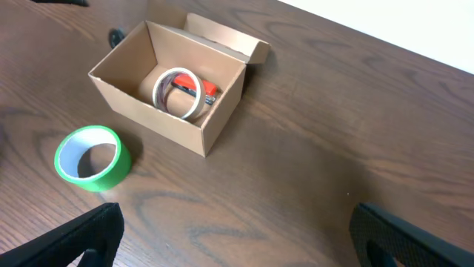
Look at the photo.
Prompt: Sweeping the green tape roll near (x=92, y=136) away from the white tape roll near (x=176, y=70) means moving it which way in the image, left or right?
Response: left

Prompt: To line the white tape roll near (x=176, y=70) up horizontally with the green tape roll near (x=92, y=136) in the image, which way should it slide, right or left?
Response: left

